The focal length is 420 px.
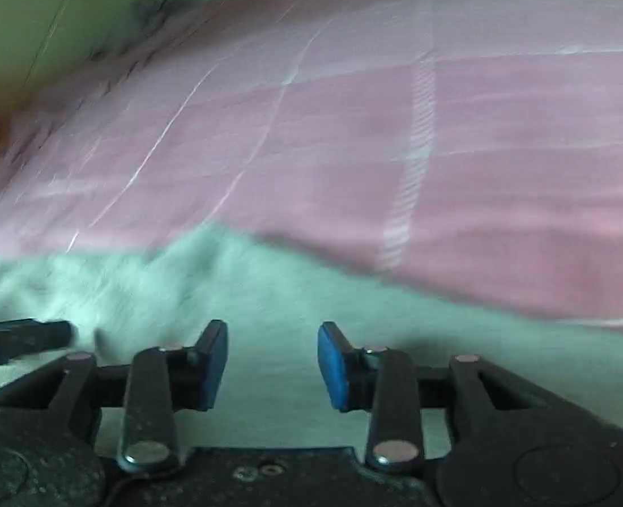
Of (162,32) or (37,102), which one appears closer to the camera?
(37,102)

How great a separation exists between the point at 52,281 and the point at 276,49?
1.494ft

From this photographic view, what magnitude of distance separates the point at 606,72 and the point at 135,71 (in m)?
0.866

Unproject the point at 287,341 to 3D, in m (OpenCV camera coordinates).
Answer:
(-0.012, 0.045, 0.213)

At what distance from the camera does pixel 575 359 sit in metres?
0.154

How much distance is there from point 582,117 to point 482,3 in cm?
33.5

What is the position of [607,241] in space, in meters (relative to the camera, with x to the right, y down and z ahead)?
(0.160, -0.004, 0.189)

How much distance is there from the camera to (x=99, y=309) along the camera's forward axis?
274 mm

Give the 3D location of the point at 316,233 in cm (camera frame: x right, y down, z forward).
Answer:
(0.3, -1.3, 27.3)

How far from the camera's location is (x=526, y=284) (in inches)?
7.60

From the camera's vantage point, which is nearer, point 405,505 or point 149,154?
point 405,505

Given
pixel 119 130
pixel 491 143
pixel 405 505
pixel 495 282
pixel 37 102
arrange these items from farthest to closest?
pixel 37 102 > pixel 119 130 > pixel 491 143 > pixel 495 282 > pixel 405 505

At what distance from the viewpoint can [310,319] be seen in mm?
218

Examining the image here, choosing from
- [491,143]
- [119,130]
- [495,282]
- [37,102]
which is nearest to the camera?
[495,282]

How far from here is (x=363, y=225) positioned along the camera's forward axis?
0.263 meters

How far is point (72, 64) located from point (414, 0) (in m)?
1.060

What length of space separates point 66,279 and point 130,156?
0.668 feet

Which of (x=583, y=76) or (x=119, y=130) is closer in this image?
(x=583, y=76)

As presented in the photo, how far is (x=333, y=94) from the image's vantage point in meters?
0.407

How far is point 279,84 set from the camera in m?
0.474

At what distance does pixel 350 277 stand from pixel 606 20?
464 millimetres

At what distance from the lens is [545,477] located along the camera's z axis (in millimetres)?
50

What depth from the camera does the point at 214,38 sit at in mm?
783
